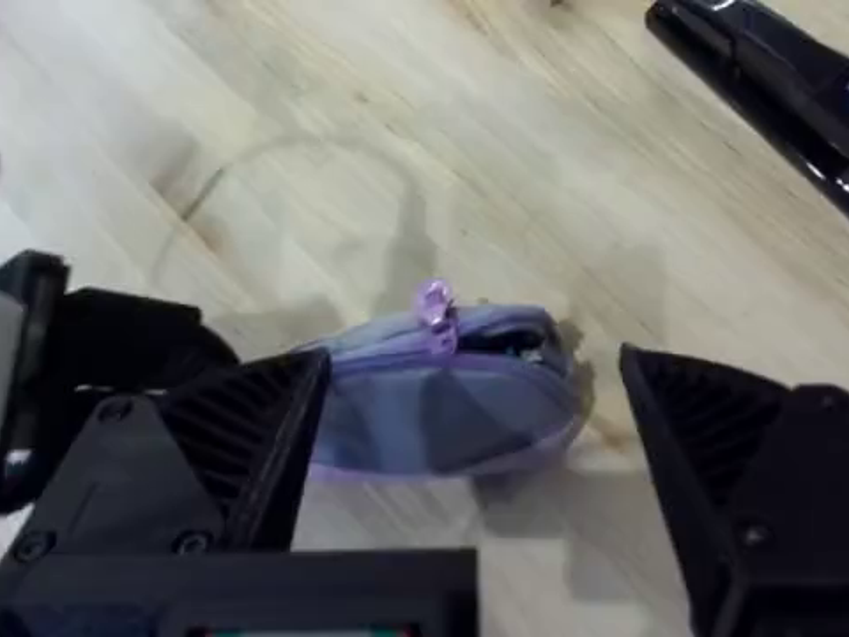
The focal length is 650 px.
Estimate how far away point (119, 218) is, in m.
0.467
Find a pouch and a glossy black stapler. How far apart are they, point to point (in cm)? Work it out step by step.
Pouch: at (444, 399), depth ≈ 29.8 cm
Glossy black stapler: at (805, 107), depth ≈ 31.8 cm
Gap in the image plane ≈ 22.6 cm
Depth gap = 31.8 - 29.8 = 2.0 cm
Straight-line distance = sqrt(gap in the image plane^2 + depth gap^2) = sqrt(22.6^2 + 2.0^2) = 22.7 cm
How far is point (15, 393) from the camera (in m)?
0.242
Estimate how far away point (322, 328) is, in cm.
41.2
